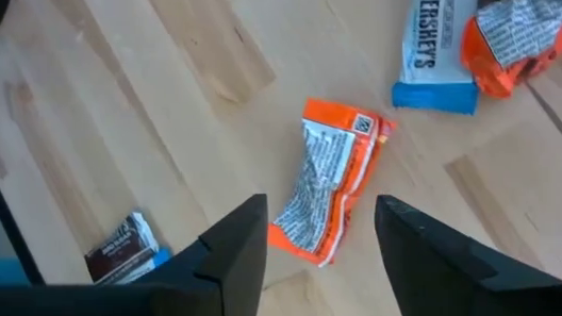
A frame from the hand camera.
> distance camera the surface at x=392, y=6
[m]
~0.149 m
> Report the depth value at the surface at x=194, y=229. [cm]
~21.7 cm
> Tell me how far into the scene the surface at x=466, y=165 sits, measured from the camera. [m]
~0.143 m
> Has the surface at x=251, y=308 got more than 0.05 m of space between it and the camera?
Yes
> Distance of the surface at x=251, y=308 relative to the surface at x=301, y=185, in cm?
~9.2 cm
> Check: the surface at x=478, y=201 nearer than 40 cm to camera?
Yes
